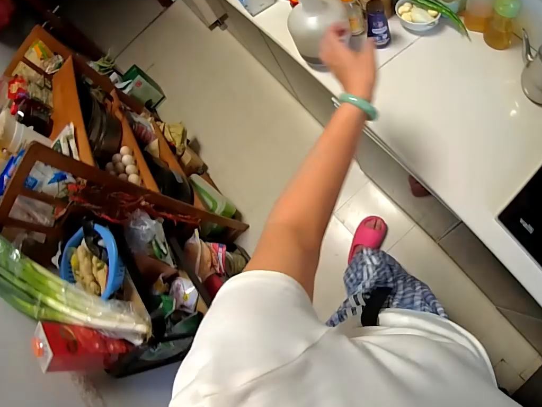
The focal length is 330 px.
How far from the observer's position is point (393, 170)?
136.8 cm

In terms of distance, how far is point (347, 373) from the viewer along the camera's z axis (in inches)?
7.68

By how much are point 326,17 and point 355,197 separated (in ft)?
3.140

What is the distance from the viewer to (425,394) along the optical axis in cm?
19.8

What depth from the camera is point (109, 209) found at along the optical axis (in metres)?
0.824

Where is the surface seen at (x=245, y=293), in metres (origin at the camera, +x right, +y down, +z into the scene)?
(-0.023, 0.070, 0.252)

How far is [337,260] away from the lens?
4.686 ft

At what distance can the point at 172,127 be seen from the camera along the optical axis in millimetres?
1604

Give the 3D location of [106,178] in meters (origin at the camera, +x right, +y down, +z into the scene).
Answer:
(-0.454, -0.059, 0.802)

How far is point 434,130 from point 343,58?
0.362m

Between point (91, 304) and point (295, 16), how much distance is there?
0.837m

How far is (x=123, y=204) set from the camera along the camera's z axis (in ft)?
2.786

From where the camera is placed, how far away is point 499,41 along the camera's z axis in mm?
630

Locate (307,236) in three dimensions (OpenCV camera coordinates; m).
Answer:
(0.045, 0.041, 0.401)

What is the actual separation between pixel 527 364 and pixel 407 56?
1.445 meters

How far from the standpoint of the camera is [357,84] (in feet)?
1.444
